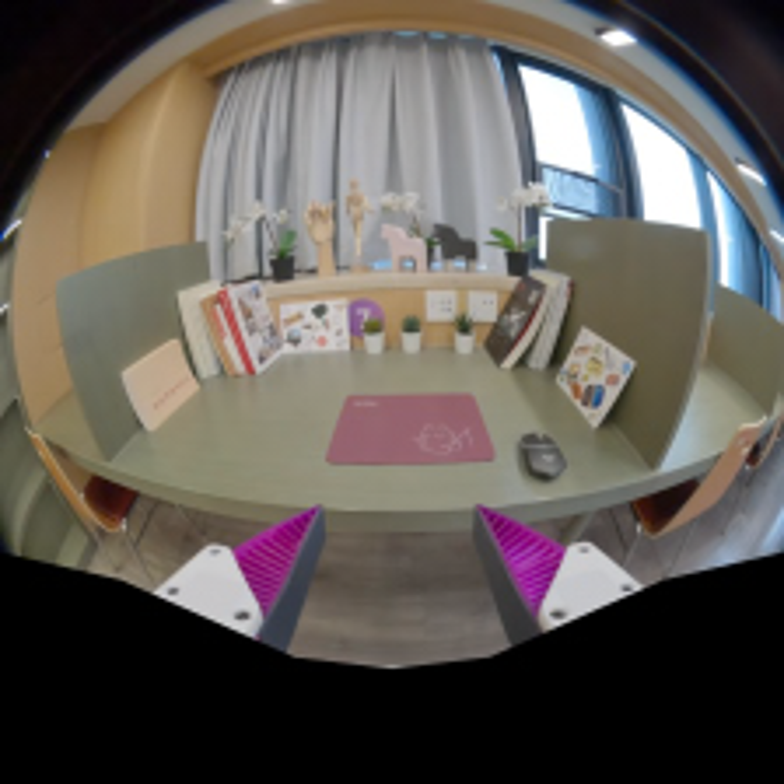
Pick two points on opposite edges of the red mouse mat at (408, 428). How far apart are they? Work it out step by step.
Actual span ≈ 25.7 cm
Opposite edges: (337, 428), (484, 428)
Span in pixels = 484 − 337 = 147 px
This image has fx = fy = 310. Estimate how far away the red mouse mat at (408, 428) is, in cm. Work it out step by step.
Distance = focal length × actual span / span in pixels = 310 × 25.7 / 147 = 54.2 cm
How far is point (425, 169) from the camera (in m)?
0.95
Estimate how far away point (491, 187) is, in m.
0.98
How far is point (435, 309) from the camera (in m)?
0.85
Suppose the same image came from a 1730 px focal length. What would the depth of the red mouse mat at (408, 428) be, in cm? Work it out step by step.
Distance = focal length × actual span / span in pixels = 1730 × 25.7 / 147 = 302.5 cm
